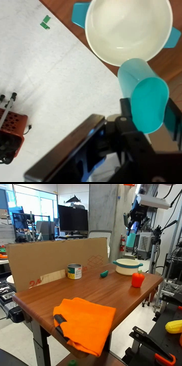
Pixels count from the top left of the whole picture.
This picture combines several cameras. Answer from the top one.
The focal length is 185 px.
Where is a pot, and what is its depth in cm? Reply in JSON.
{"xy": [127, 27], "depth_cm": 32.1}
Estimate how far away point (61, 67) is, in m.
1.24
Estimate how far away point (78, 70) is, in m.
1.26
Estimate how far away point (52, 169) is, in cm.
8.2
